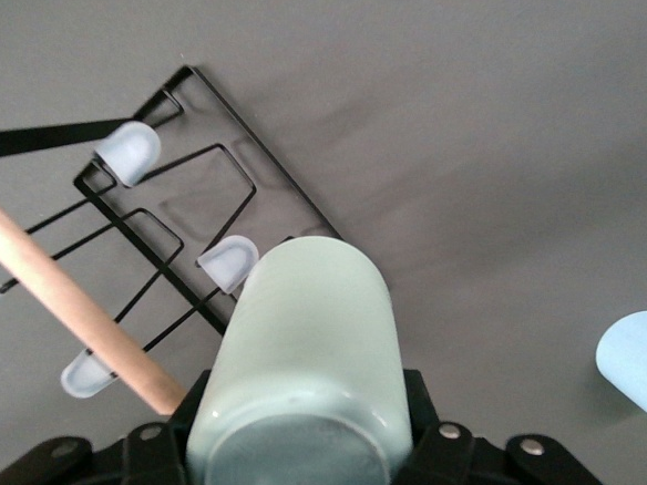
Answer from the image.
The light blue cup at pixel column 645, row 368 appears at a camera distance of 12.6 inches.
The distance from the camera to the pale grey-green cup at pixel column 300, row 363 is 4.5 inches.
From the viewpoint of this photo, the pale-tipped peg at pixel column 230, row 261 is 7.5 inches away.
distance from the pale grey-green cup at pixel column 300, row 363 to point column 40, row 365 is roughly 15.4 inches
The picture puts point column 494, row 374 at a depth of 15.0 inches.
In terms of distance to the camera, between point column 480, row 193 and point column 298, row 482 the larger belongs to point column 480, row 193.
